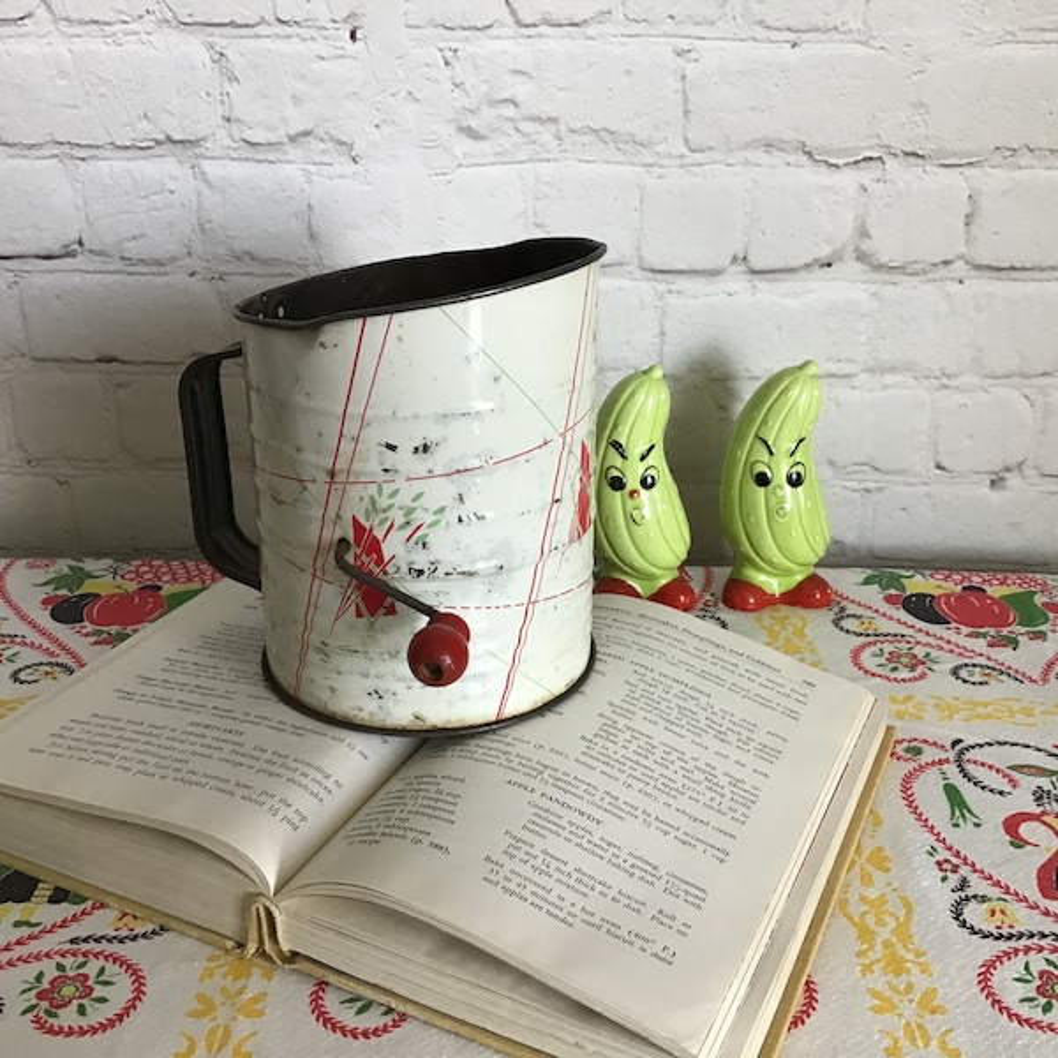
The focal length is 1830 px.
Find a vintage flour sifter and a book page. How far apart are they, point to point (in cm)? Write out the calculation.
Vintage flour sifter: at (413, 482), depth ≈ 61.7 cm
Book page: at (618, 820), depth ≈ 59.6 cm
Gap in the image plane ≈ 13.0 cm
Depth gap = 61.7 − 59.6 = 2.1 cm
Total distance = √(gap in the image plane² + depth gap²) = √(13.0² + 2.1²) = 13.2 cm
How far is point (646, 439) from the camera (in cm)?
75.9
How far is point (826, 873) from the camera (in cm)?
59.5
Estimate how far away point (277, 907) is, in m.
0.568
